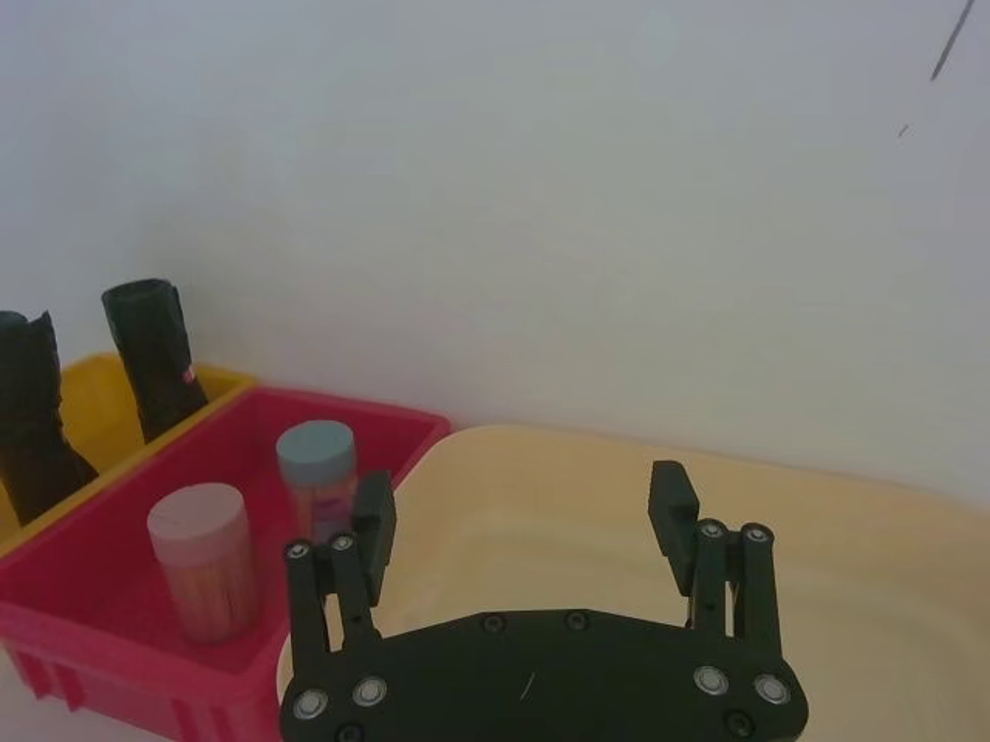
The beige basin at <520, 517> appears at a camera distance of 43.7 centimetres.
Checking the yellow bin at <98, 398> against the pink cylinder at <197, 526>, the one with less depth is the pink cylinder.
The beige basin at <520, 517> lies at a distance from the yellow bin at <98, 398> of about 40.0 centimetres.
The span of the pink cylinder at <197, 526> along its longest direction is 9.0 centimetres.
